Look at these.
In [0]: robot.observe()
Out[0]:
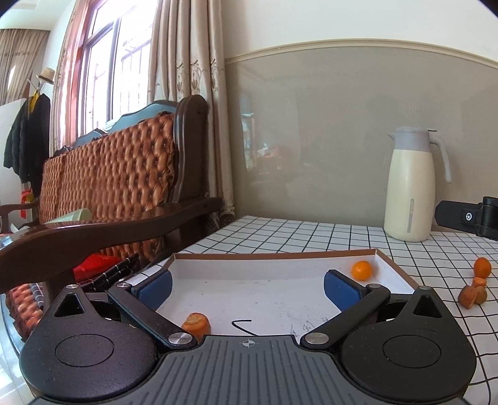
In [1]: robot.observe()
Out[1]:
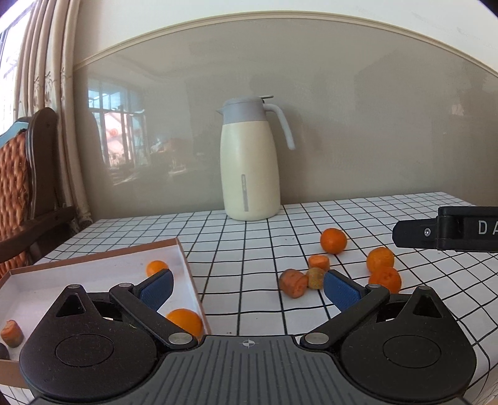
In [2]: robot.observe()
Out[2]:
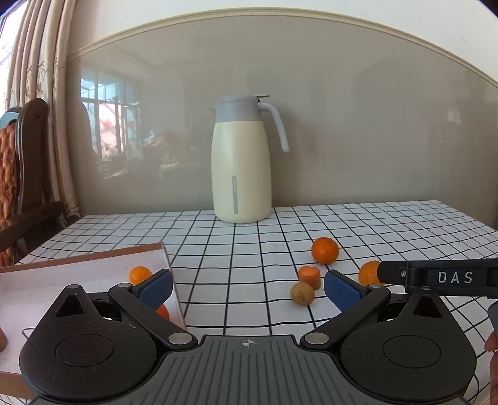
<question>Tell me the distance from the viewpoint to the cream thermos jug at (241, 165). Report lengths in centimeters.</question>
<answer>46.0cm</answer>
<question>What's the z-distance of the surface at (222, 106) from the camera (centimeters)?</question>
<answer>44.1cm</answer>
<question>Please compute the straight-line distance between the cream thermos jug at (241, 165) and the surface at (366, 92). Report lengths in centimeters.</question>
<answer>42.9cm</answer>
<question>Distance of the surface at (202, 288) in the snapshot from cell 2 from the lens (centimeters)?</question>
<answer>29.0cm</answer>
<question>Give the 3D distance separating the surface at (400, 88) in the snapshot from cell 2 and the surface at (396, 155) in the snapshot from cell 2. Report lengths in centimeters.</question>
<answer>21.8cm</answer>
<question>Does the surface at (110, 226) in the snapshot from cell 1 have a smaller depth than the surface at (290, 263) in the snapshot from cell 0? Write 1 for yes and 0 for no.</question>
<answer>0</answer>
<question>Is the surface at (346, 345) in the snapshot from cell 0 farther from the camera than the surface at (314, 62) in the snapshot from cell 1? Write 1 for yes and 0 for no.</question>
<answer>0</answer>
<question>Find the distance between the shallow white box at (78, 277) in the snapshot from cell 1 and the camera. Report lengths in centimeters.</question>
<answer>28.4cm</answer>
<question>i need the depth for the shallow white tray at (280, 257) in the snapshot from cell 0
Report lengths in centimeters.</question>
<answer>34.8cm</answer>
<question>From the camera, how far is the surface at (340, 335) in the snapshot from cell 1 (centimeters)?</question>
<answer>6.1cm</answer>
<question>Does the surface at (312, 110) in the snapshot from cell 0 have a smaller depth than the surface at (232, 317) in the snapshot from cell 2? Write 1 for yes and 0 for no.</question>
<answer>0</answer>
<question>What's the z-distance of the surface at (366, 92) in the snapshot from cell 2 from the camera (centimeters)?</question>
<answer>52.9cm</answer>
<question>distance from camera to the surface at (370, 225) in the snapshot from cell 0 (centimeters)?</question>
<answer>61.7cm</answer>
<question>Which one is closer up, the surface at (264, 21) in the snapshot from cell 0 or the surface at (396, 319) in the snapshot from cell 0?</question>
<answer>The surface at (396, 319) in the snapshot from cell 0</answer>
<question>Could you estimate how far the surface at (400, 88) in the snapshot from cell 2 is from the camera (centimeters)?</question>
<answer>51.7cm</answer>
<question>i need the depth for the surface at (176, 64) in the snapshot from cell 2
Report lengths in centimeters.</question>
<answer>50.9cm</answer>
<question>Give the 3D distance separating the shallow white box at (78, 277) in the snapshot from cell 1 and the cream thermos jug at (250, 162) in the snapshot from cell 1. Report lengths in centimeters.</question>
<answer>39.1cm</answer>
